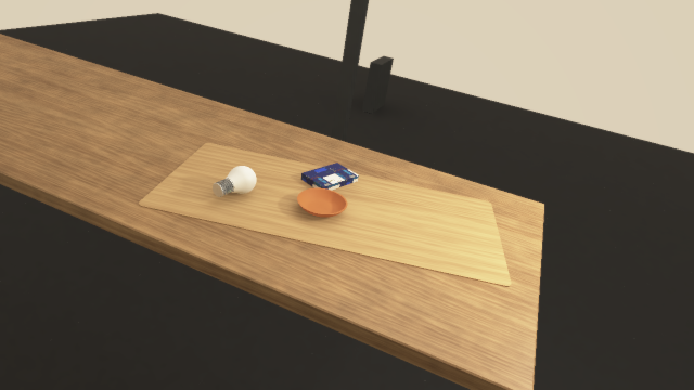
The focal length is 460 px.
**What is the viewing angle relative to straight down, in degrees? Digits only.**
60

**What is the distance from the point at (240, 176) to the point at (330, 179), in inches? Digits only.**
7

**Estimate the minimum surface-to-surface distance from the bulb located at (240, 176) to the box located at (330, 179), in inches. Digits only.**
4

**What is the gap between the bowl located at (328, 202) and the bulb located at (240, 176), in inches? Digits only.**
3

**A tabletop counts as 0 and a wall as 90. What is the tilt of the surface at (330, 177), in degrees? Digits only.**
0

